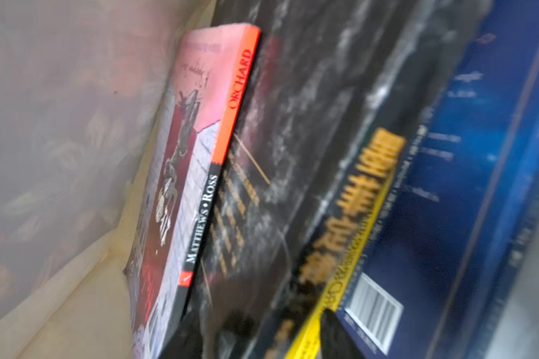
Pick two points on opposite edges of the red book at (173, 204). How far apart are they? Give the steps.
Physical size: about 18.2 cm
Endpoints: (133, 349), (224, 25)
Apparent size = sqrt((224 - 133)^2 + (349 - 25)^2) = 337 px
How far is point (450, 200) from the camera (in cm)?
9.3
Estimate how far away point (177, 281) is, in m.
0.12
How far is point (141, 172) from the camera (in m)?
0.21
